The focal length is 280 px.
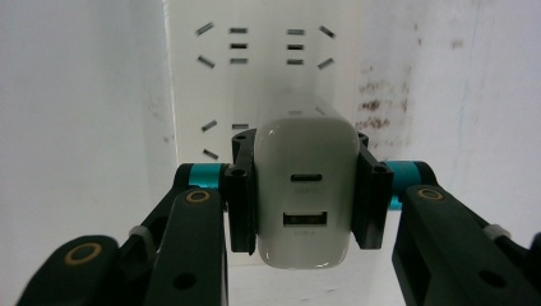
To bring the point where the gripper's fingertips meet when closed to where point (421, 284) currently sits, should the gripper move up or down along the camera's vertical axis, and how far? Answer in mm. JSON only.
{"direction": "down", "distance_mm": 25}

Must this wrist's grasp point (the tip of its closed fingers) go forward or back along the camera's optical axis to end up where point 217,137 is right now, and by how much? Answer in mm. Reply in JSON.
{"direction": "forward", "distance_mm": 18}

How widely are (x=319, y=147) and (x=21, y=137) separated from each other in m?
0.161

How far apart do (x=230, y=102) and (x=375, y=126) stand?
9.1 cm

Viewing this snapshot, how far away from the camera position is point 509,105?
0.567ft

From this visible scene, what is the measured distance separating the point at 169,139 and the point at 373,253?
0.153 m

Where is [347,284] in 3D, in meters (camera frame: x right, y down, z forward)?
(0.055, 0.093, 0.195)

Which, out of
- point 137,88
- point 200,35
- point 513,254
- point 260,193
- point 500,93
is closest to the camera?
point 513,254

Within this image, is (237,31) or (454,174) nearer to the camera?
(237,31)

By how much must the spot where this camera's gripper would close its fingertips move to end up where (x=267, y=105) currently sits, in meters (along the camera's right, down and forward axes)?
(-0.010, -0.028, 0.012)

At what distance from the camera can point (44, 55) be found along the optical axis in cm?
13.9

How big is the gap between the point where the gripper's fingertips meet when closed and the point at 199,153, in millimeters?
47

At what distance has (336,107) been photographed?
132 millimetres

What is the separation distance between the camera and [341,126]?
0.276 ft

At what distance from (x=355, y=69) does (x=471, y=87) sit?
9.1 centimetres

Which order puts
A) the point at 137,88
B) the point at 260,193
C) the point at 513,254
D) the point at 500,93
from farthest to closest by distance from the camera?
the point at 500,93 → the point at 137,88 → the point at 260,193 → the point at 513,254

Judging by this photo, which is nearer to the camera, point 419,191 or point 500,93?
point 419,191

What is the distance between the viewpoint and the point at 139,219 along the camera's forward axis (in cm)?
16.6

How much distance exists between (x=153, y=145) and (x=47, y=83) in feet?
0.199

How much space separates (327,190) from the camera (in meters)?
0.088

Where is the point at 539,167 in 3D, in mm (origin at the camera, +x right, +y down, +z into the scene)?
(182, 10, 187)

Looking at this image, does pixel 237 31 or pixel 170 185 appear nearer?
pixel 237 31

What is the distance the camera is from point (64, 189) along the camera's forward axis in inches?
6.18

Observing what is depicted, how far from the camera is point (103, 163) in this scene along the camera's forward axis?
0.156 meters

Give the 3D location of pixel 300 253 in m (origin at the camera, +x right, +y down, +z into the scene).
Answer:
(0.010, 0.034, 0.094)

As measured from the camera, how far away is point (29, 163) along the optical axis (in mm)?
151

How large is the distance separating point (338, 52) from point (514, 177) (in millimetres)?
161
